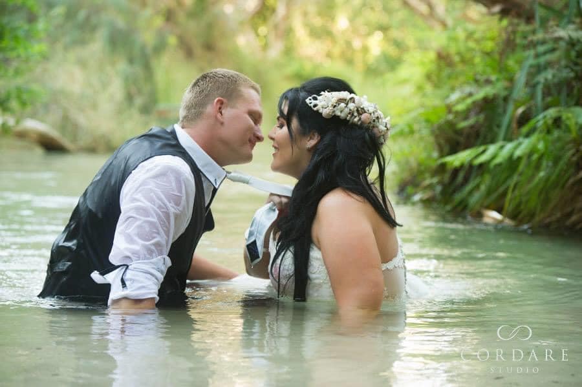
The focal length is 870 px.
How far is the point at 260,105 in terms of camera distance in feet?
15.1

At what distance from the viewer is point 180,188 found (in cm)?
400

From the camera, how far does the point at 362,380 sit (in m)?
3.06

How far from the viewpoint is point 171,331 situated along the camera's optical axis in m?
3.88

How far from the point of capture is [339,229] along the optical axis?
13.3ft

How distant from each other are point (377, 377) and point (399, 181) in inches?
363

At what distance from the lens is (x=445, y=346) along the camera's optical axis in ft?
12.1

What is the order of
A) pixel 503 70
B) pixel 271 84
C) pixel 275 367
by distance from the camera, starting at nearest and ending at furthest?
pixel 275 367 < pixel 503 70 < pixel 271 84

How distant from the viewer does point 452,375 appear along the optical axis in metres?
3.19

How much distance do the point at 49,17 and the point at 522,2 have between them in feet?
35.5

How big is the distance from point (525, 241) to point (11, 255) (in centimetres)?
430

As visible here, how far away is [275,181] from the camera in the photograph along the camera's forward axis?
13.9m

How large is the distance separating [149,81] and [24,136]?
3.89 m

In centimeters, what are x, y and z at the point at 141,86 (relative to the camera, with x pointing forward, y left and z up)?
(2297, 396, 282)

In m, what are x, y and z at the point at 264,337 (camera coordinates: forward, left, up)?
(3.84, 0.12, -0.64)

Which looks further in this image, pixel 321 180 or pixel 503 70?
pixel 503 70

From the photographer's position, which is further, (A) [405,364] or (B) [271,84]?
(B) [271,84]

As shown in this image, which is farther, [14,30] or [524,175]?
[14,30]

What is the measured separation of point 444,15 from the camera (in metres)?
18.2

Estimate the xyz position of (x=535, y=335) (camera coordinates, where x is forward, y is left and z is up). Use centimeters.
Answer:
(403, -113, -66)

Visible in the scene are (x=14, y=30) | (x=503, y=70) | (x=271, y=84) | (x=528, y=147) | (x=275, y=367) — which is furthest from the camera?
(x=271, y=84)

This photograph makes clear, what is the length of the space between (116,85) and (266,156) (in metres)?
4.25

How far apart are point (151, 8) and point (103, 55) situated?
27.5 ft
